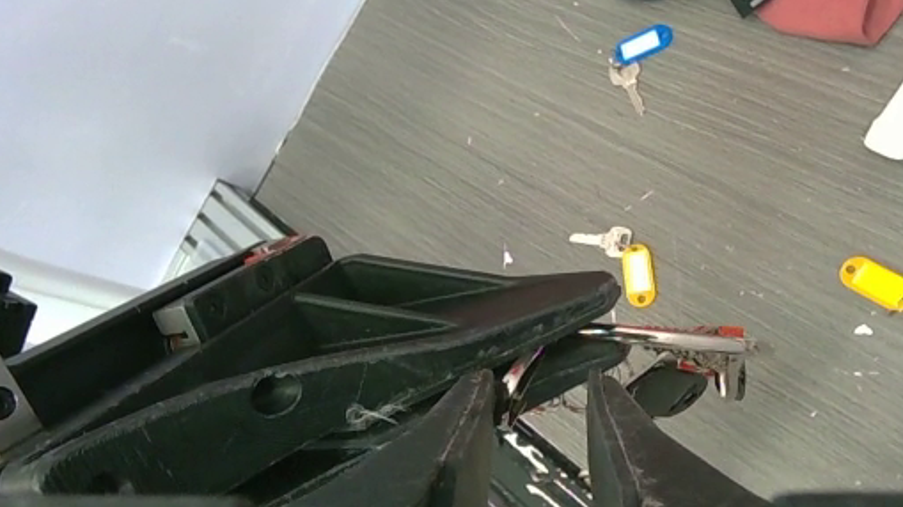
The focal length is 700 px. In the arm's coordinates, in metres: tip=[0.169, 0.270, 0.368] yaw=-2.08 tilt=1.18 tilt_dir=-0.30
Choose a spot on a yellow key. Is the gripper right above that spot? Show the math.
Yellow key: pixel (891, 289)
Spot straight below the gripper: (567, 396)
Offset right in the image ≈ 0.070 m
Offset up in the image ≈ 0.099 m
Image right, in the arm's axes = (cos(yaw), sin(yaw)) = (cos(-2.08), sin(-2.08)) = (-0.487, -0.873)
Image up, in the arm's axes = (-sin(yaw), cos(yaw)) = (0.873, -0.487)
Move = offset right · image right + offset up · image up = 0.070 · (-0.487, -0.873) + 0.099 · (0.873, -0.487) = (0.052, -0.109) m
Target = tip + move = (0.169, 0.270) + (0.052, -0.109) = (0.221, 0.161) m
Distance to move = √(0.052² + (-0.109)²) = 0.121 m
Lined up (within 0.02 m)? 0.121 ≥ 0.02, so no
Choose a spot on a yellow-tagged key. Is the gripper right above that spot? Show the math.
Yellow-tagged key: pixel (639, 284)
Spot straight below the gripper: (567, 396)
Offset right in the image ≈ -0.098 m, ignoring height (the point only appears right of the landing spot because of the viewpoint)
Offset up in the image ≈ 0.125 m
Image right, in the arm's axes = (cos(yaw), sin(yaw)) = (cos(-2.08), sin(-2.08)) = (-0.487, -0.873)
Image up, in the arm's axes = (-sin(yaw), cos(yaw)) = (0.873, -0.487)
Move = offset right · image right + offset up · image up = -0.098 · (-0.487, -0.873) + 0.125 · (0.873, -0.487) = (0.157, 0.025) m
Target = tip + move = (0.169, 0.270) + (0.157, 0.025) = (0.326, 0.295) m
Distance to move = √(0.157² + 0.025²) = 0.159 m
Lined up (within 0.02 m)? 0.159 ≥ 0.02, so no
